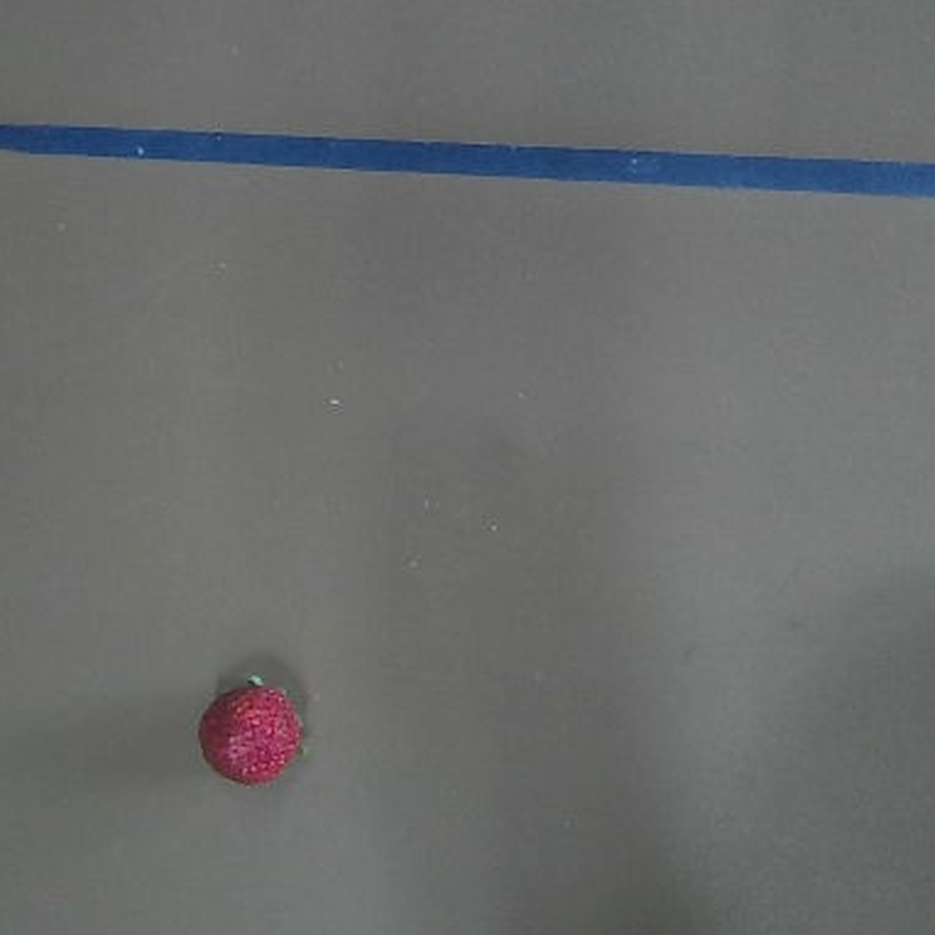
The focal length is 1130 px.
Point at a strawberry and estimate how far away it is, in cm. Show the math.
Position in the image: (250, 728)
Endpoints: (205, 760), (295, 710)
Span in the image = sqrt((295 - 205)^2 + (760 - 710)^2) = 103 px
Actual span: about 3.2 cm
Depth = focal length * actual span / span in the image = 1130 * 3.2 / 103 = 35.1 cm
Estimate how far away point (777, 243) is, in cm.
34.7
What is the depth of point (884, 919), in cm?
35.0
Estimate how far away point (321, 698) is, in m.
0.38
